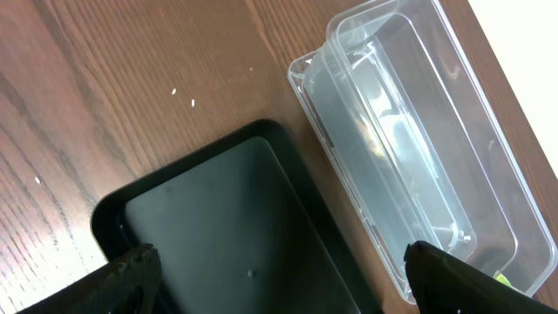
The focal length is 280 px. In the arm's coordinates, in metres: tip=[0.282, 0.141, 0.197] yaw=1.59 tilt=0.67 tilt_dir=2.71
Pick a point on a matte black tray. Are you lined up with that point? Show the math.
Matte black tray: at (227, 209)
Going straight down, the gripper lands at: (213, 216)
Offset right in the picture ≈ 0.014 m
Offset up in the picture ≈ 0.007 m
Picture right, in the arm's axes = (cos(yaw), sin(yaw)) = (cos(1.59), sin(1.59)) = (-0.019, 1.000)
Picture up, in the arm's axes = (-sin(yaw), cos(yaw)) = (-1.000, -0.019)
Move = offset right * picture right + offset up * picture up = 0.014 * (-0.019, 1.000) + 0.007 * (-1.000, -0.019) = (-0.007, 0.014) m
Goal = tip + move = (0.282, 0.141) + (-0.007, 0.014) = (0.275, 0.155) m
Distance to move = sqrt((-0.007)^2 + 0.014^2) = 0.016 m
Lined up (within 0.02 m)? 0.016 < 0.02, so yes
